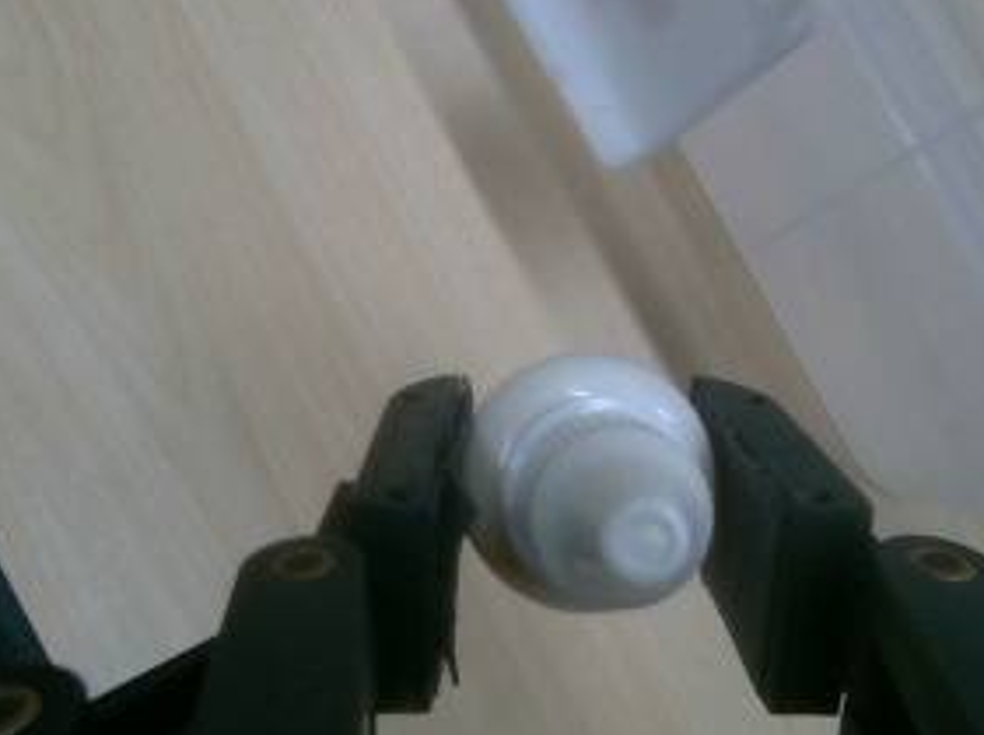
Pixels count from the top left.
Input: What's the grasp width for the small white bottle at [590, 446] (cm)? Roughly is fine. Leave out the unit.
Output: 3
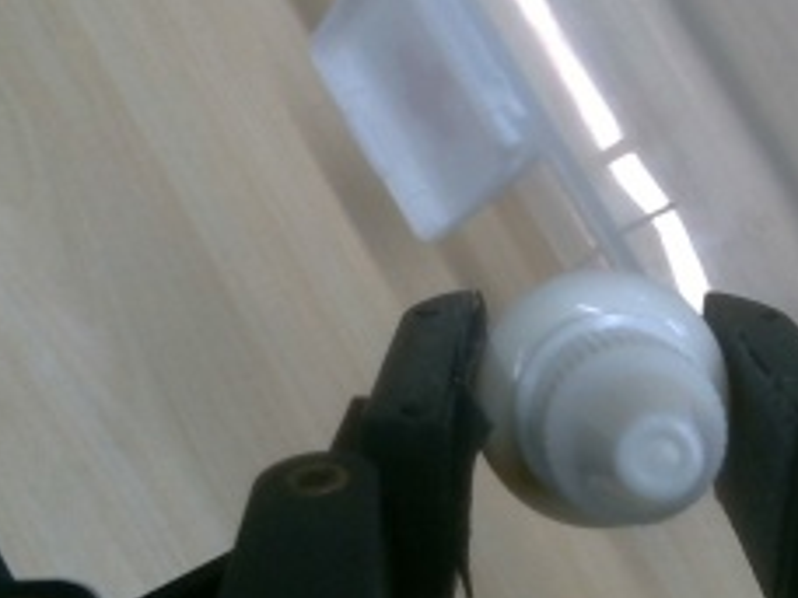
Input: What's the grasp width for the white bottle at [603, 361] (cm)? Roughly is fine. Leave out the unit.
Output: 3
